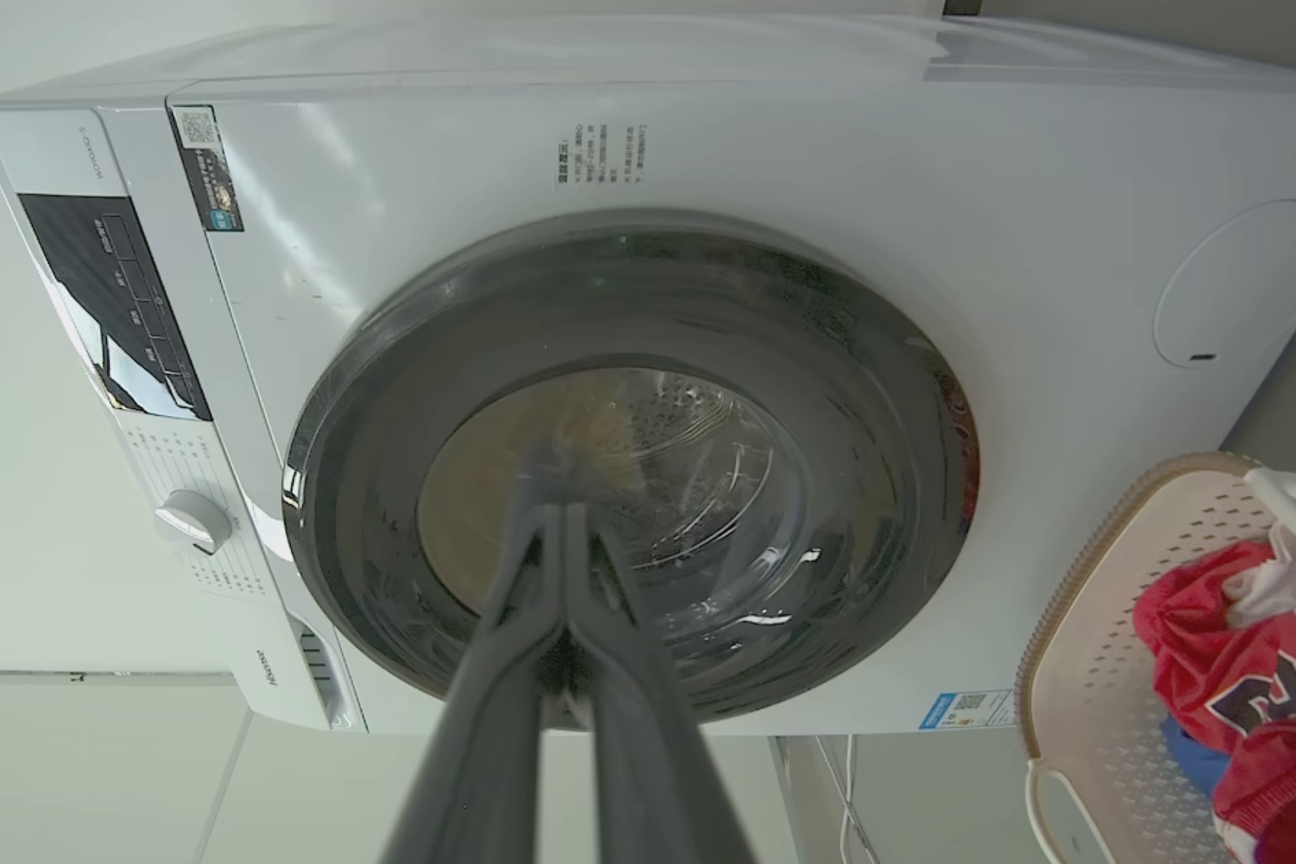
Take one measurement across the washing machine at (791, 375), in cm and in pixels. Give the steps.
True size ≈ 79.9 cm
Endpoints: (91, 375), (1263, 375)
Apparent size = 1263 - 91 = 1172 px
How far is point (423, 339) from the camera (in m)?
0.371
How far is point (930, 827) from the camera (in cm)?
96.0
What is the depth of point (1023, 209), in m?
0.373
